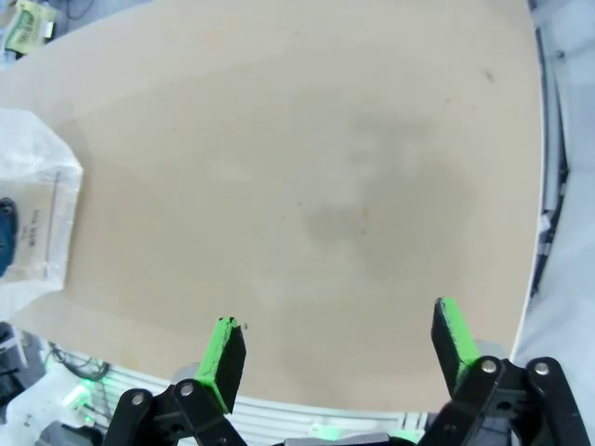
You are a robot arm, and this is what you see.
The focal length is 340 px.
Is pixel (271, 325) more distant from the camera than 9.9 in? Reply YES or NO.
YES
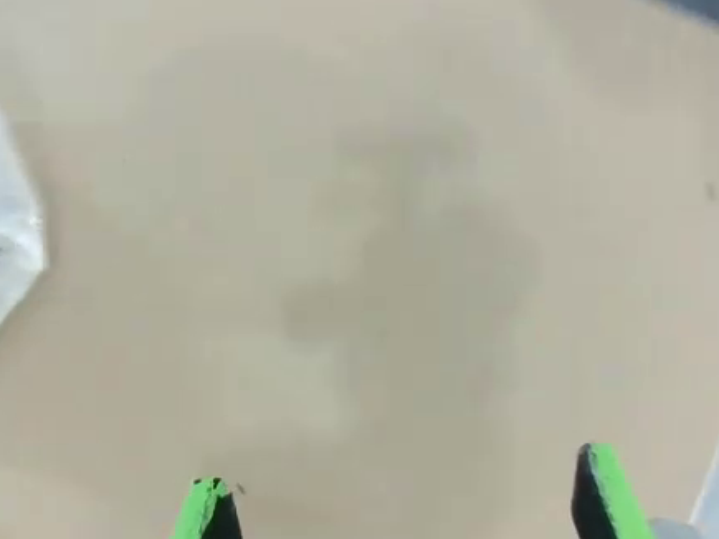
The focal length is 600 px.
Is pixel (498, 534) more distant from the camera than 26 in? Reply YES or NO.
NO
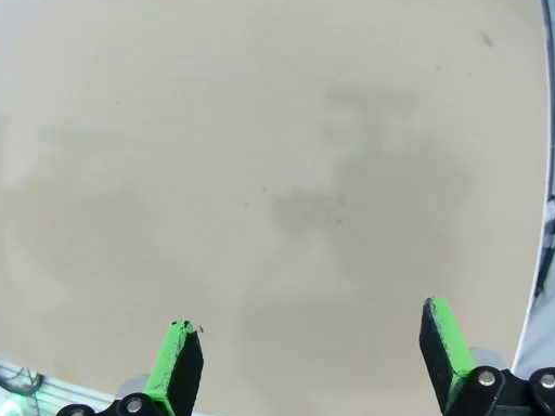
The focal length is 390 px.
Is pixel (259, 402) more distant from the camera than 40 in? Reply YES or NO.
NO
